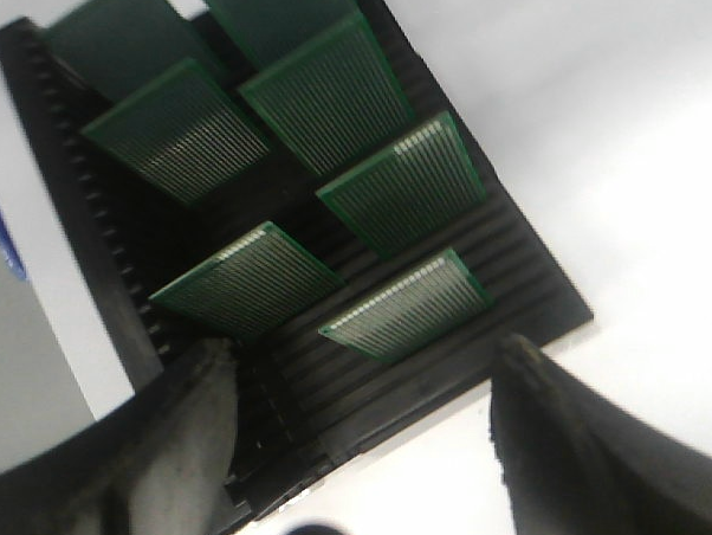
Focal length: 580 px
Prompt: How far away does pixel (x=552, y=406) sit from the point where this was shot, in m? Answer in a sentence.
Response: Looking through the camera, pixel (x=552, y=406) is about 0.091 m away.

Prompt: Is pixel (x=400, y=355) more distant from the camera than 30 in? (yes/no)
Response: no

